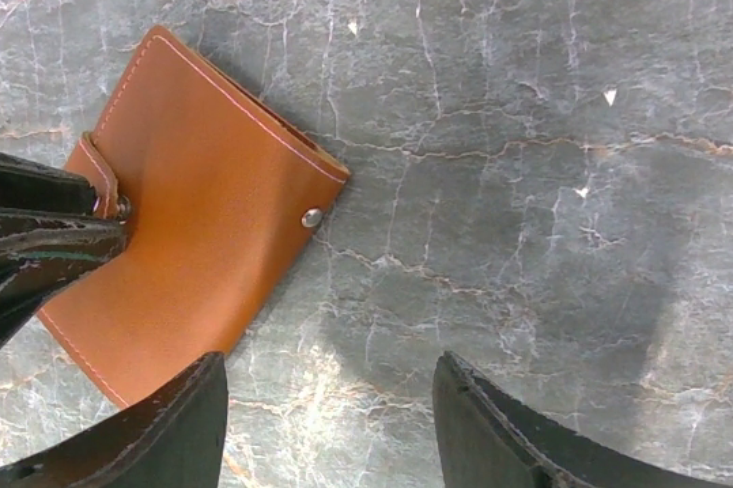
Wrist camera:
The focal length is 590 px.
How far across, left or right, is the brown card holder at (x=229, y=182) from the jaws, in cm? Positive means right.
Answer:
-2.9
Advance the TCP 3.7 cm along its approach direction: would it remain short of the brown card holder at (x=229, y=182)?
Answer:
yes
